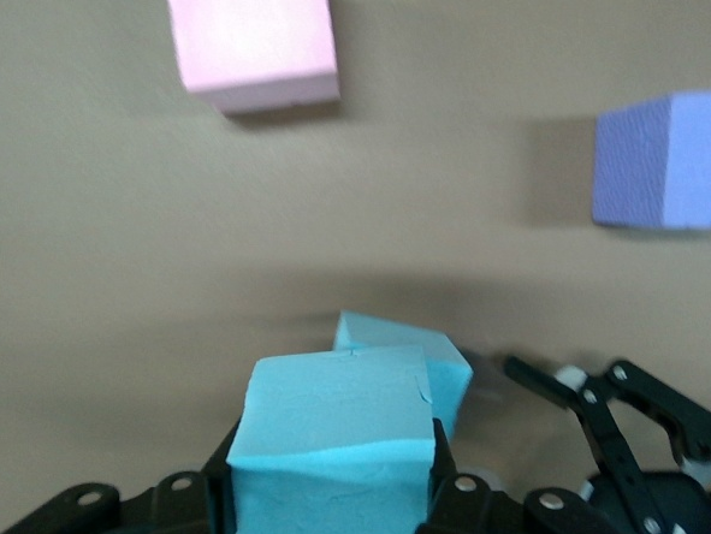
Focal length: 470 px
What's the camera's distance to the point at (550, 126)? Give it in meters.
approx. 0.252 m
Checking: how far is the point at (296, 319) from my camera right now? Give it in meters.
approx. 0.265 m
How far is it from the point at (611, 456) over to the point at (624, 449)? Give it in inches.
approx. 0.3 in
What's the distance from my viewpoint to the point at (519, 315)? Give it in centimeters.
approx. 26.8 cm
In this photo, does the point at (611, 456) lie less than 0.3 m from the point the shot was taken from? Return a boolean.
true
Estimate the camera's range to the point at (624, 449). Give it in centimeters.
approx. 18.7 cm
